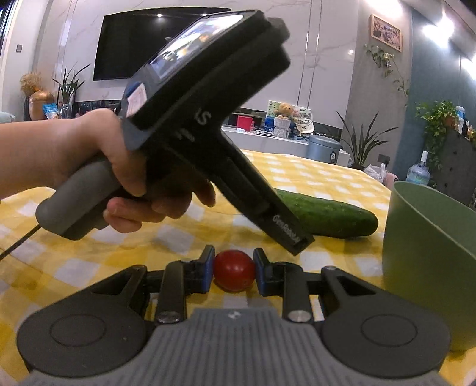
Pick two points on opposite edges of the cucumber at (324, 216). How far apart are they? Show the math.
True span: about 3.7 cm
Opposite edges: (320, 236), (328, 199)
Span in pixels = sqrt((328 - 320)^2 + (236 - 199)^2) = 38 px
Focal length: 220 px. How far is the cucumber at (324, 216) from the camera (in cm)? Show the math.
Distance from the camera = focal length * true span / span in pixels = 220 * 3.7 / 38 = 21.4 cm
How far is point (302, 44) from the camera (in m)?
1.52
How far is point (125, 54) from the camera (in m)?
1.47
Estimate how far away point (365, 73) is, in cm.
160.6
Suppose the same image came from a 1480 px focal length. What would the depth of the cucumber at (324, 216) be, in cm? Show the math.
Distance from the camera = focal length * true span / span in pixels = 1480 * 3.7 / 38 = 144.1 cm
